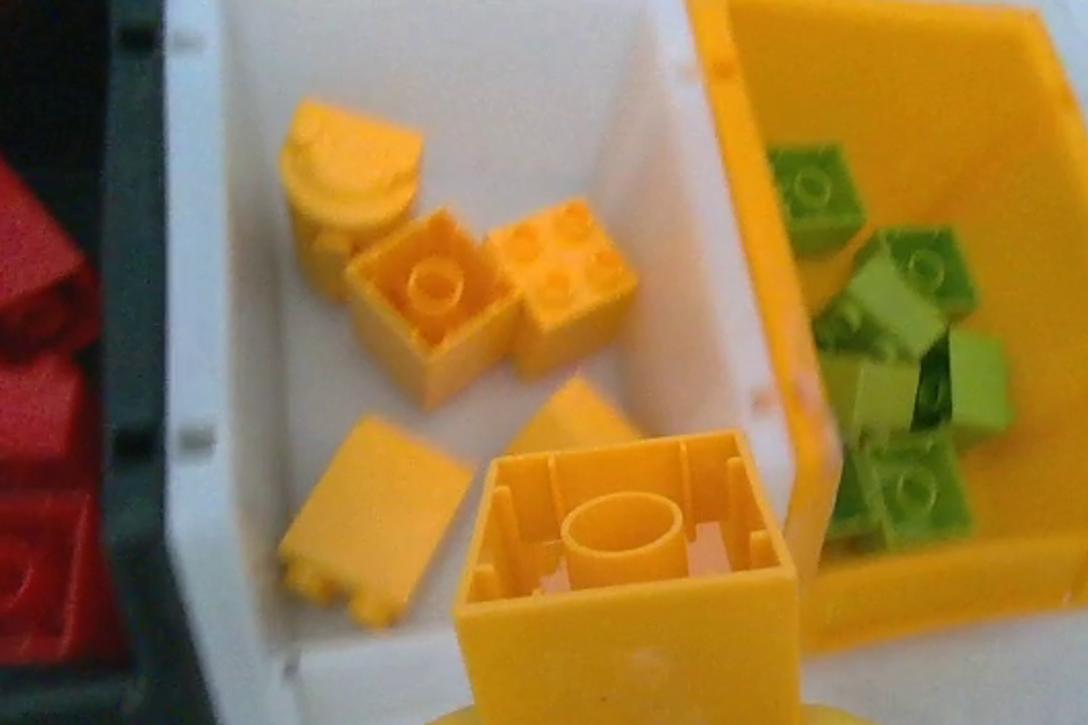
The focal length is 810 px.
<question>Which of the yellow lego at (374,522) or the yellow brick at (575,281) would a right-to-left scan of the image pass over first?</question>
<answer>the yellow brick</answer>
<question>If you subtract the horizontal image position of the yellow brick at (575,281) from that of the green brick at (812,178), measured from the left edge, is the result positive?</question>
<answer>yes</answer>
